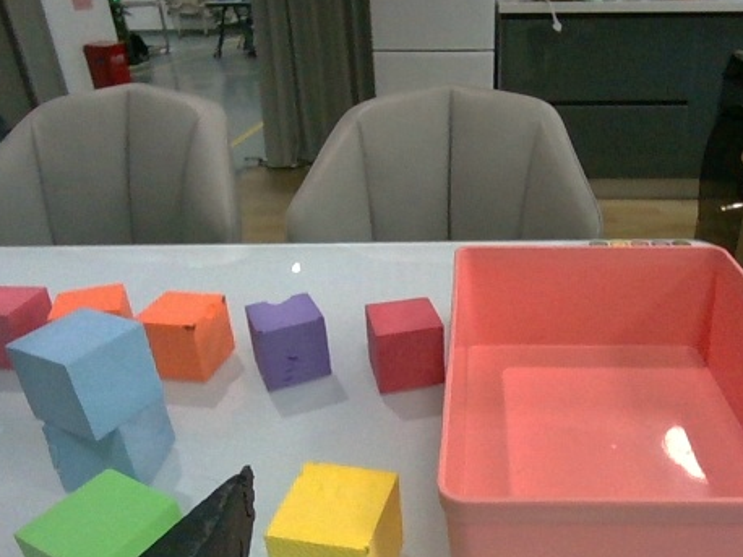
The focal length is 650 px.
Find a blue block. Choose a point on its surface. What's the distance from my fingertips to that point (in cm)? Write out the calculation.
Where the fingertips would meet: at (492, 482), depth ≈ 10.0 cm
Blue block: at (86, 369), depth ≈ 40.9 cm
Ahead = object depth − fingertip depth = 40.9 − 10.0 = 30.9 cm
Right of the fingertips ≈ -23.4 cm
Down from the fingertips ≈ -0.2 cm
Total distance = √(ahead² + right² + down²) = √(30.9² + (-23.4)² + (-0.2)²) = 38.8 cm
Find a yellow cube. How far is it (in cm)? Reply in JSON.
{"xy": [334, 531], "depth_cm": 35.1}
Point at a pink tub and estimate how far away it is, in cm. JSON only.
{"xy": [638, 403], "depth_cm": 55.3}
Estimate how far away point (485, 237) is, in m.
1.04
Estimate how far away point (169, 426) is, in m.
0.51
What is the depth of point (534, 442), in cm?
51.5
